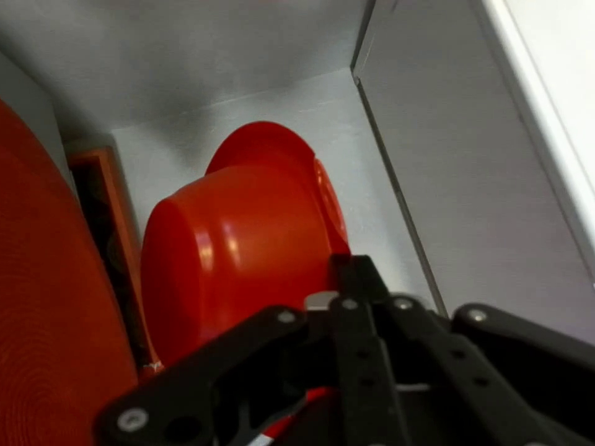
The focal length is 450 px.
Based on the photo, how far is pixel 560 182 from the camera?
31.4 centimetres

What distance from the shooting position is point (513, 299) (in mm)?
422

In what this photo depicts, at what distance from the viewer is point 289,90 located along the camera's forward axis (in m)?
0.627

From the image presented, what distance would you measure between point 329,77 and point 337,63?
21 millimetres

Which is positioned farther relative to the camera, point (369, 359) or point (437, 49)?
point (437, 49)

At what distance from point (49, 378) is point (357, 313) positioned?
239mm

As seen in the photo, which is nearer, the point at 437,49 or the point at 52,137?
the point at 437,49

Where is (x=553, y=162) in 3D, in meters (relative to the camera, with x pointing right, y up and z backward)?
(0.171, 0.041, -0.317)

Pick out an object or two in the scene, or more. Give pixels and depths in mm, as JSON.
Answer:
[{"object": "bowl", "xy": [244, 247], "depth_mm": 170}]

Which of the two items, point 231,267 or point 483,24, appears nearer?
point 231,267

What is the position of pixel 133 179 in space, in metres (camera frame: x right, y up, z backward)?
(-0.215, 0.057, -0.583)

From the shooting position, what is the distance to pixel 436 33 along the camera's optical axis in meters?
0.409

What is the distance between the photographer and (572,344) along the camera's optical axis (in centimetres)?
11.1

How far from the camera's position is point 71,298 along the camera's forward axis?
0.330 meters

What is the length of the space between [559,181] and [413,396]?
27.5 cm

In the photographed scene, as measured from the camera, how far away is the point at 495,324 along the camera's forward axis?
11.8cm

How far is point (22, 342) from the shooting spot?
10.00 inches
